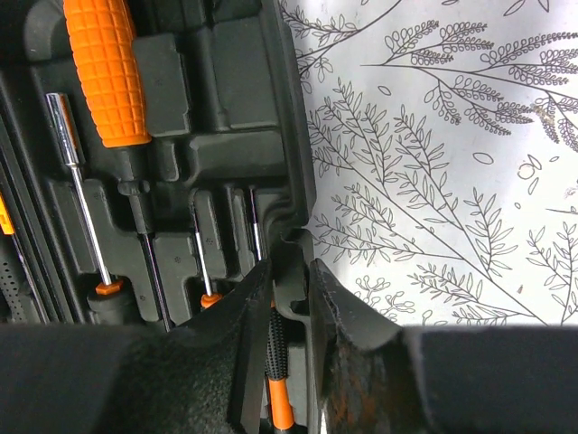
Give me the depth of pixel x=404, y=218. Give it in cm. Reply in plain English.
In camera coordinates, pixel x=404, y=218 has a depth of 15.6 cm.

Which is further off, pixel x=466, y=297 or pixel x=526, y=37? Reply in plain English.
For pixel x=466, y=297 versus pixel x=526, y=37, the deeper object is pixel x=466, y=297.

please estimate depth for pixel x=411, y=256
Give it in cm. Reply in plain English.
From where the picture was taken, pixel x=411, y=256 is about 16.1 cm away.

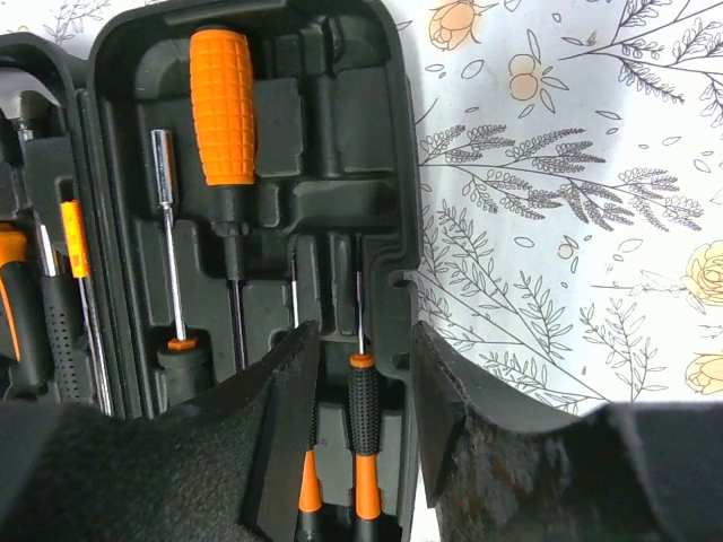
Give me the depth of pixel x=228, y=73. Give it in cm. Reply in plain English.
In camera coordinates, pixel x=228, y=73 has a depth of 17.4 cm.

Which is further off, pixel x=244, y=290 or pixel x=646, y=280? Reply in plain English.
For pixel x=244, y=290 versus pixel x=646, y=280, the deeper object is pixel x=244, y=290.

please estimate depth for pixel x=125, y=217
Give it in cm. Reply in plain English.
From where the picture was taken, pixel x=125, y=217 is about 20.6 cm away.

